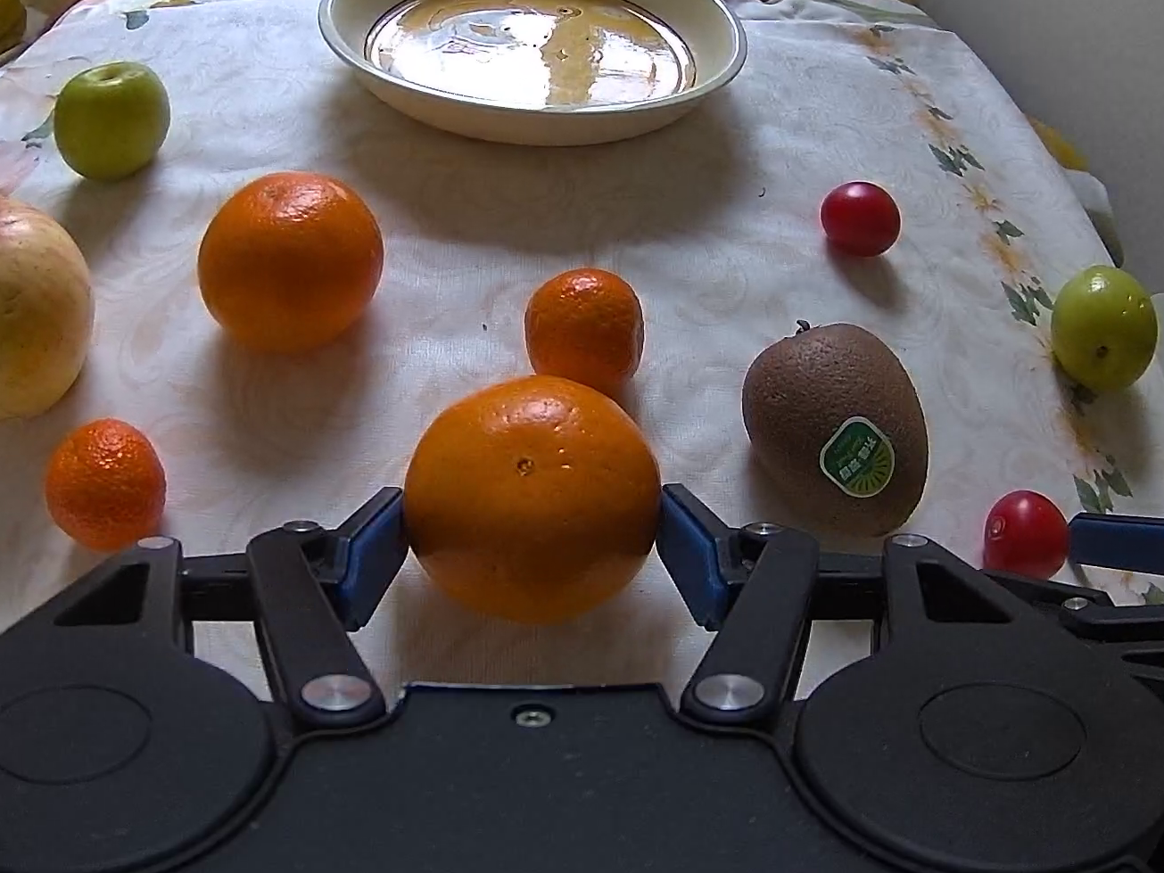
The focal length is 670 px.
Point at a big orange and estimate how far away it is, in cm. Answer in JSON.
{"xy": [531, 490], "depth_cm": 12.4}
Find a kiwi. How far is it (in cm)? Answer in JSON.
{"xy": [833, 417], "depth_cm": 15.9}
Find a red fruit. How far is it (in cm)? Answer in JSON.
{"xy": [1026, 530], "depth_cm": 15.9}
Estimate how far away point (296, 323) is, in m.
0.179
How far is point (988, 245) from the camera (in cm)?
26.5
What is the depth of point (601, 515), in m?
0.125
